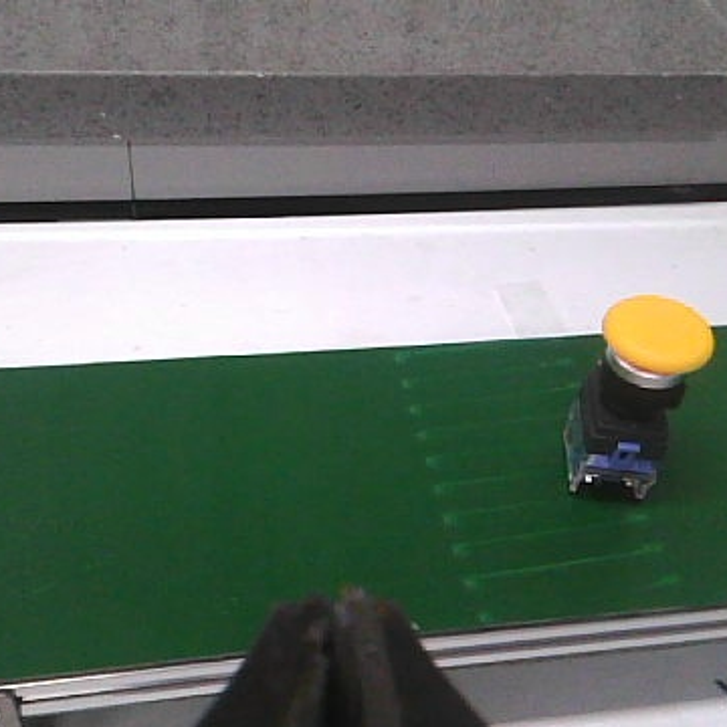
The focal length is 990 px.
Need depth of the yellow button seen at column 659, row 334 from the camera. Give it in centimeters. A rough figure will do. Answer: 35 cm.
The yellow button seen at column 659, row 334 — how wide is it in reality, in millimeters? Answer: 37 mm.
